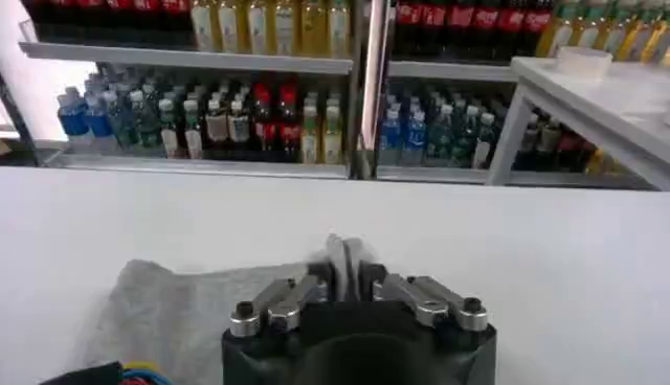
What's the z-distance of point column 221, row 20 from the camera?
Around 88.8 cm.

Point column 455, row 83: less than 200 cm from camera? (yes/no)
Yes.

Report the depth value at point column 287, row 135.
Around 99.4 cm.

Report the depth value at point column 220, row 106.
Around 98.2 cm.

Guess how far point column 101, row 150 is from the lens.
Around 101.0 cm.

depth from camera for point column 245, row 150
Around 99.8 cm.

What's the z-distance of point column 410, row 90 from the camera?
Around 104.2 cm.

